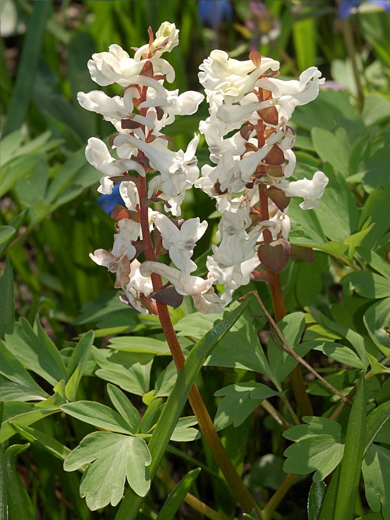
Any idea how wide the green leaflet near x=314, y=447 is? 0.7 in or so.
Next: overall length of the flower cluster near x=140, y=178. Estimated 2.7 in.
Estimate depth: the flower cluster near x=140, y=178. 8.8 in from the camera.
